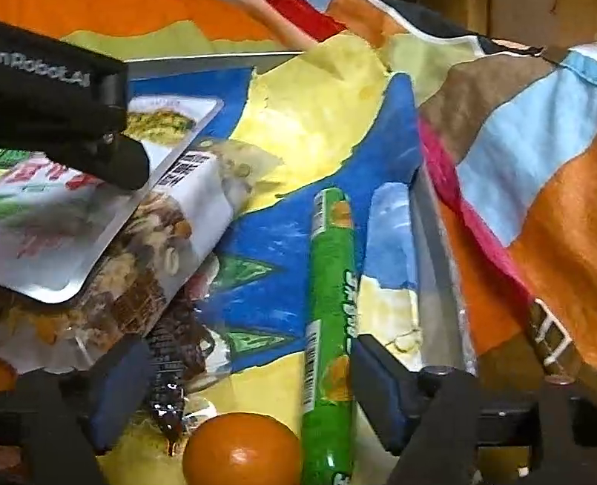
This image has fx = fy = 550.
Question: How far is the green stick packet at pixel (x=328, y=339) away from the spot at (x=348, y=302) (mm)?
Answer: 19 mm

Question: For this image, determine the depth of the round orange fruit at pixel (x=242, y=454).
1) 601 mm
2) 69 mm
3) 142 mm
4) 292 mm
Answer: 3)

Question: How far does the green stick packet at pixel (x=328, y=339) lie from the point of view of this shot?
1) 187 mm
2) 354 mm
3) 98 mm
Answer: 1)

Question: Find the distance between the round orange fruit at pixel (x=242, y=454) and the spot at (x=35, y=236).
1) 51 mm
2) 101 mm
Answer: 2)

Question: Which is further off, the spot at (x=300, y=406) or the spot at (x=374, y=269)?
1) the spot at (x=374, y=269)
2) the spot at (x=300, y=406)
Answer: 1)

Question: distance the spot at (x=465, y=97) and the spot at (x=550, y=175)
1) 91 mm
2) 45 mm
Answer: 1)

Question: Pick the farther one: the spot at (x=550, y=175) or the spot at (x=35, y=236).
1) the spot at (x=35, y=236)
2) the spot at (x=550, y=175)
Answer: 2)

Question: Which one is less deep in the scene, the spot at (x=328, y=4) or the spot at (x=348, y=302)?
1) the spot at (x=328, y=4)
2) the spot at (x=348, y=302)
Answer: 2)

